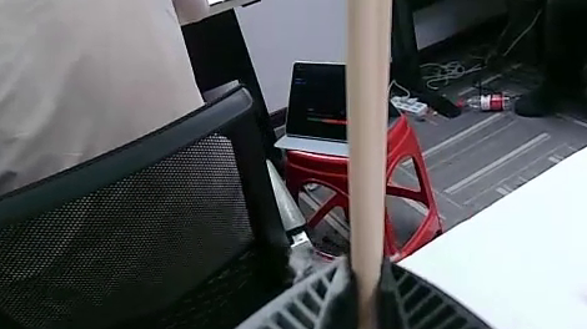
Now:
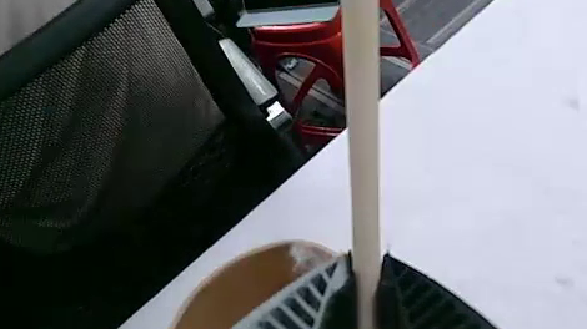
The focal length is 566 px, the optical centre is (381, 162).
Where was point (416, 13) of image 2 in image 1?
[439, 161]
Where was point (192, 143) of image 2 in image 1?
[217, 261]
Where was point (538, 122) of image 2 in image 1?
[553, 313]
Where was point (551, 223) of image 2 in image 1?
out of view
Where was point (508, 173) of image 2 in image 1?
out of view
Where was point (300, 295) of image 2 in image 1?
on the gripper
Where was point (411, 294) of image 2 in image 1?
on the gripper
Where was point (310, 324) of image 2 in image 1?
on the gripper
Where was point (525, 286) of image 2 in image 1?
out of view
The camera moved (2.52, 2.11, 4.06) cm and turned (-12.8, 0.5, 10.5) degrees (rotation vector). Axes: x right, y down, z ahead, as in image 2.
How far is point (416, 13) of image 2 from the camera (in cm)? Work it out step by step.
Same point in image 1: (439, 161)
Lens distortion: small
Without the rotation = (439, 161) rotated by (12.8, -0.5, -10.5) degrees = (423, 23)
Shift in y = 23 - 13 = 10 px
Pixels from centre = 23 - 162 = -139 px
Depth = (focal length * move down - pixels from centre * move ahead) / shift = (566 * 2.11 - (-139) * 4.06) / 10 = (1194.26 - (-564.34)) / 10 = 1758.6 / 10 = 175.9 cm
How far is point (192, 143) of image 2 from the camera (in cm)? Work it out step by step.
Same point in image 1: (217, 261)
Lens distortion: small
Without the rotation = (217, 261) rotated by (12.8, -0.5, -10.5) degrees = (224, 162)
Shift in x = 224 - 192 = 32 px
Pixels from centre = 224 - 381 = -157 px
Depth = (focal length * move right - pixels from centre * move ahead) / shift = (566 * 2.52 - (-157) * 4.06) / 32 = (1426.32 - (-637.42)) / 32 = 2063.74 / 32 = 64.5 cm
